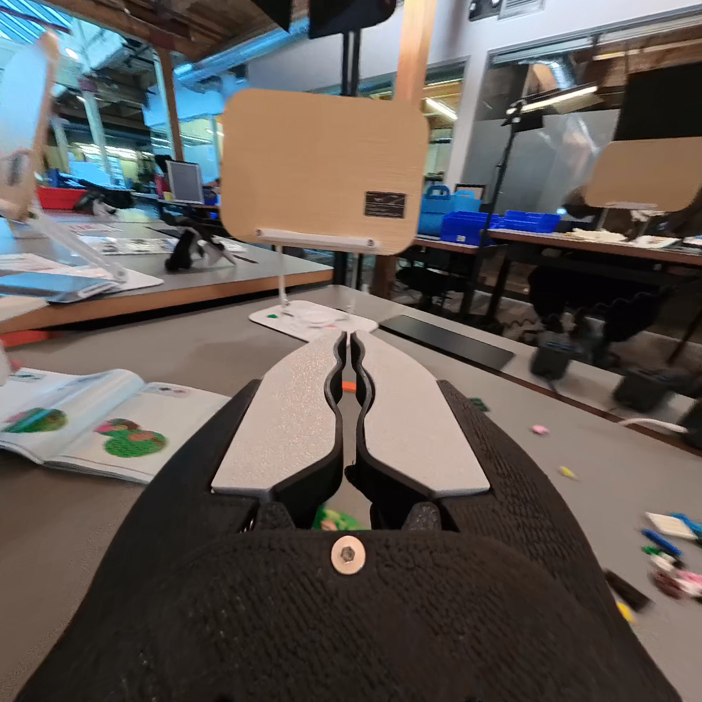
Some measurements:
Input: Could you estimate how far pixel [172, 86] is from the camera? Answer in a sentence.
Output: The range from the camera to pixel [172, 86] is 4.845 m.
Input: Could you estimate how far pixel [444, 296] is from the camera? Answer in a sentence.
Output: The range from the camera to pixel [444, 296] is 2.009 m.
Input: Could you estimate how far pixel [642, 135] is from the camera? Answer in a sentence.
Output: The range from the camera to pixel [642, 135] is 1.094 m.
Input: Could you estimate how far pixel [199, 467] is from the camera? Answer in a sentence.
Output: The range from the camera to pixel [199, 467] is 0.069 m.
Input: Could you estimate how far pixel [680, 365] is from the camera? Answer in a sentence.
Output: The range from the camera to pixel [680, 365] is 2.254 m.
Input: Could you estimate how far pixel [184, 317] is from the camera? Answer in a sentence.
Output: The range from the camera to pixel [184, 317] is 0.567 m.
